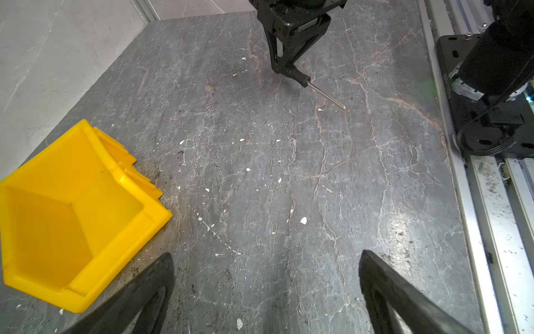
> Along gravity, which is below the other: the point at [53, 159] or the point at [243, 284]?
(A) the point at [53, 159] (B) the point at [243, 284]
B
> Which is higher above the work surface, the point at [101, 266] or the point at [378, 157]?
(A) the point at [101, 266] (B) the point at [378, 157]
A
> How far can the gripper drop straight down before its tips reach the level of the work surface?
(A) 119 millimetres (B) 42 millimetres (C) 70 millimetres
A
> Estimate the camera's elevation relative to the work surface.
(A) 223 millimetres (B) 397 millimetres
A
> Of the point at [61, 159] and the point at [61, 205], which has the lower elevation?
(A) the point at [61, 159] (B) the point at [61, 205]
B
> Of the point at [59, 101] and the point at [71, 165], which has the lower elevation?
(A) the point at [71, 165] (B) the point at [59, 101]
B
